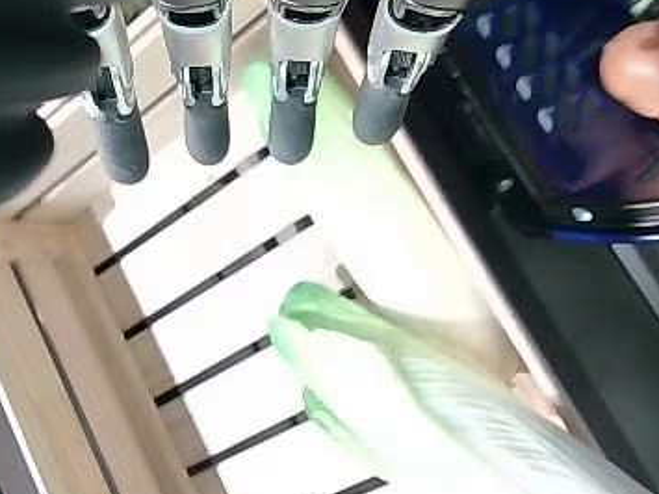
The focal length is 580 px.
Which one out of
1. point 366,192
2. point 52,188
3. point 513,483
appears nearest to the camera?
point 513,483

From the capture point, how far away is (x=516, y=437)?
0.312 meters

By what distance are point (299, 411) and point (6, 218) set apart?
31.7 cm

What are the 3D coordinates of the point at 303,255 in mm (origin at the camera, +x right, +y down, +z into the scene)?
(-24, 8, 533)

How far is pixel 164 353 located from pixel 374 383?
29.2 cm

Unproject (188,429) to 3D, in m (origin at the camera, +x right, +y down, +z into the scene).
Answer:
(-0.141, 0.185, 0.570)

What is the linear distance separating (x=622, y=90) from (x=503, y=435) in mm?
310

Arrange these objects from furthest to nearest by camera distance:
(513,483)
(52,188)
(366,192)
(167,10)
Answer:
(52,188) > (366,192) > (513,483) > (167,10)

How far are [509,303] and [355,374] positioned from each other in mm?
99

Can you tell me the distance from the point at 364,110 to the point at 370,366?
0.221 metres

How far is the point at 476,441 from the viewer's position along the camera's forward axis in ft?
1.041

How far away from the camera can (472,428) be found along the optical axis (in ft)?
1.055

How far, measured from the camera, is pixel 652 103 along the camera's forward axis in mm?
494

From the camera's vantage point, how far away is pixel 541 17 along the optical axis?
517mm

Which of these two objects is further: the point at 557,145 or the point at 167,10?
the point at 557,145

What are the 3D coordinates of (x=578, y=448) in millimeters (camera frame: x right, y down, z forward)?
(122, 101, 306)

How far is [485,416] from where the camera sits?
32.3cm

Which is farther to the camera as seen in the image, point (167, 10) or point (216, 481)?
point (216, 481)

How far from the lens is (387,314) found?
1.368 ft

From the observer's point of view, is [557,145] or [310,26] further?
[557,145]

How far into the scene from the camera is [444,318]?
1.308ft

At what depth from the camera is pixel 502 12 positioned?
1.655 feet

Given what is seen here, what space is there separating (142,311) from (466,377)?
359 mm
